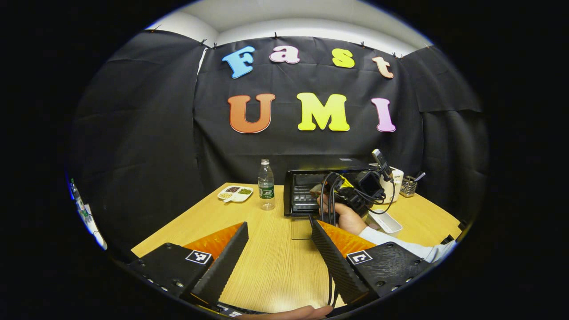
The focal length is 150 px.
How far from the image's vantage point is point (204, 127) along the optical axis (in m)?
0.797

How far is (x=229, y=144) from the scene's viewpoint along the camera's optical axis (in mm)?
849

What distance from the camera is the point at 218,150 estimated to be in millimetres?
847

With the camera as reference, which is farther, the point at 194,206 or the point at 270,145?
the point at 270,145

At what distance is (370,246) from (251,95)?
97.4 cm

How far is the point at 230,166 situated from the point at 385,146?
3.521 feet

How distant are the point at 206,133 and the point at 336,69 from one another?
1.069 meters

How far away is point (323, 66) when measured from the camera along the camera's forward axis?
78.0cm

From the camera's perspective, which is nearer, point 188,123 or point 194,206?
point 194,206

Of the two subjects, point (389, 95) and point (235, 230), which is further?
point (389, 95)

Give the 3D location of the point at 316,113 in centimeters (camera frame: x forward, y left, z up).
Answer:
(84.7, -21.2, 36.7)

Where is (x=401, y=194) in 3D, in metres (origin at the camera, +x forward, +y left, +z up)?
(0.521, -0.600, -0.180)

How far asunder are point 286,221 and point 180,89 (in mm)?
979

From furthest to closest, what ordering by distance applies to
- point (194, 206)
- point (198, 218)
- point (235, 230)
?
point (194, 206)
point (198, 218)
point (235, 230)

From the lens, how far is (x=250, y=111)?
32.80 inches

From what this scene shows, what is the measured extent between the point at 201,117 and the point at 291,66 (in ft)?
2.428

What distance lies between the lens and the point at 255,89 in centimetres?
81.0

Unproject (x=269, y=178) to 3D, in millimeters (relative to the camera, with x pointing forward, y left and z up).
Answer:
(512, 50, -61)

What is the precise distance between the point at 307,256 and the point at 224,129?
867mm

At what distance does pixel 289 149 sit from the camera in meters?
0.877

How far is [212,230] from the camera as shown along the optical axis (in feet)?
1.201

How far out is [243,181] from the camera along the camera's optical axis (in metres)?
0.903

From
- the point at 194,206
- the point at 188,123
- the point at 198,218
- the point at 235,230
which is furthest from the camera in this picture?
the point at 188,123
